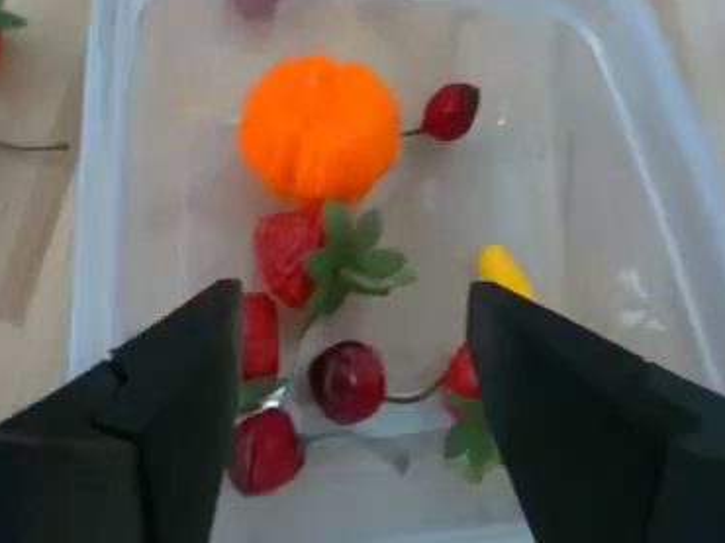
Only counting the approach direction, the little red strawberry at <261, 330> is forward of the fingertip plane by 53 millimetres.
The red cherry at <347, 373> is at a depth of 182 millimetres.
The lateral offset of the little red strawberry at <261, 330> from the gripper fingertips is 21 millimetres left.
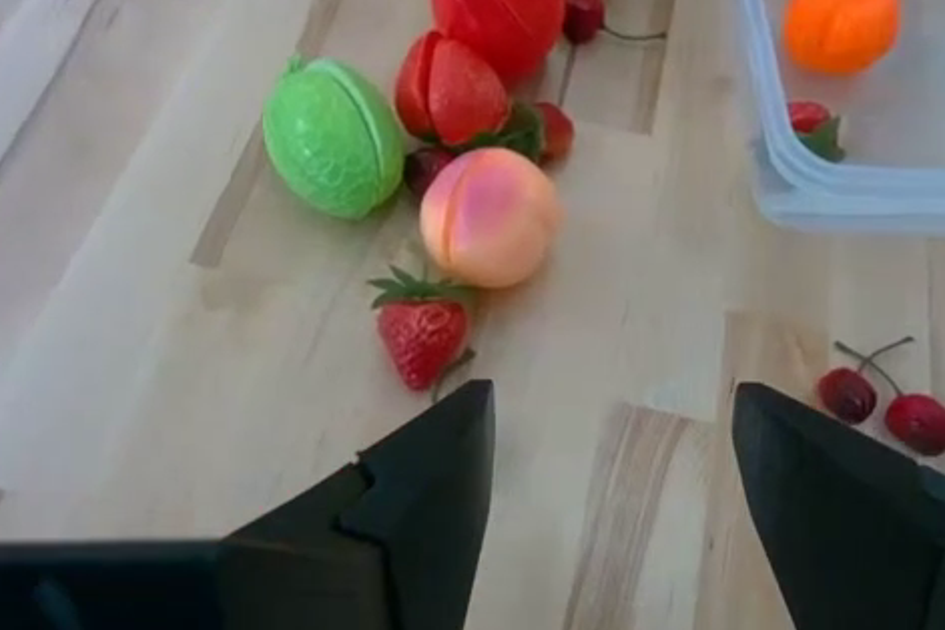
Only counting the approach direction, the green ball at <332, 129> is forward of the fingertip plane by 154 millimetres.
The orange ball at <843, 9> is at a depth of 292 millimetres.
The lateral offset of the small red strawberry at <558, 127> from the gripper fingertips is 10 millimetres left.
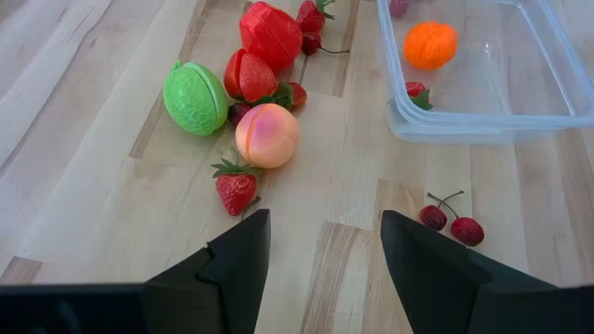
Only counting the approach direction, the small strawberry at <300, 94> is forward of the fingertip plane by 197 millimetres.
The green ball at <195, 96> is at a depth of 244 millimetres.
The lateral offset of the small strawberry at <300, 94> from the gripper fingertips is 10 millimetres left.
